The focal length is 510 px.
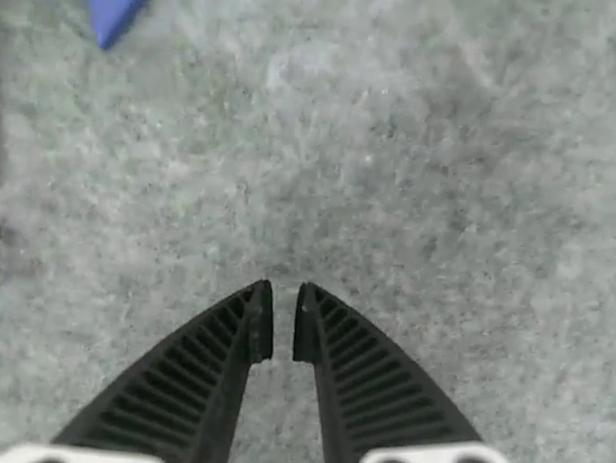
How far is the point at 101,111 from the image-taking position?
135 mm

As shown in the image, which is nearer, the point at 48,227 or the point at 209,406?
the point at 209,406

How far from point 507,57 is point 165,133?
0.101 m

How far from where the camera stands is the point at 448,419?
0.285 feet

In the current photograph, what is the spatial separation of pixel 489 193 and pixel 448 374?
5.6 centimetres

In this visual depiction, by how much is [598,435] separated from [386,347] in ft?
0.360

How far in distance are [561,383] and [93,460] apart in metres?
0.146

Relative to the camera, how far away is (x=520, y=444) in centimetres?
16.6

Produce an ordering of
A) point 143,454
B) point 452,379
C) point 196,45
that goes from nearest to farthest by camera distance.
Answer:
point 143,454 → point 196,45 → point 452,379

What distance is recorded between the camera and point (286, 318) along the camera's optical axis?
0.487 ft

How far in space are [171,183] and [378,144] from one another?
0.198 feet

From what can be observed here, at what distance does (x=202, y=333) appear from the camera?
0.355 ft

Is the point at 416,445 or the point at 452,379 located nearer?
the point at 416,445

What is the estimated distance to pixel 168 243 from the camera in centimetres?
14.1

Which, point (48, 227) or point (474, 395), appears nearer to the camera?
point (48, 227)

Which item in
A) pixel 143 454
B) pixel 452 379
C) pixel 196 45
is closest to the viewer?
pixel 143 454

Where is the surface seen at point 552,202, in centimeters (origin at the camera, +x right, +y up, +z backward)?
(7.5, 0.9, -15.8)

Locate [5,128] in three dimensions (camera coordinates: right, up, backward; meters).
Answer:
(-0.080, 0.027, -0.132)

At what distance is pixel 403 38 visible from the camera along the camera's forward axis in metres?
0.145

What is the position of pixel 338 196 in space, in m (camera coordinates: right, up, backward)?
(0.009, 0.010, -0.148)

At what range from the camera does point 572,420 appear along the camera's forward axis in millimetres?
168

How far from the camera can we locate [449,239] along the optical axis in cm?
15.5

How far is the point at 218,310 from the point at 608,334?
128 millimetres
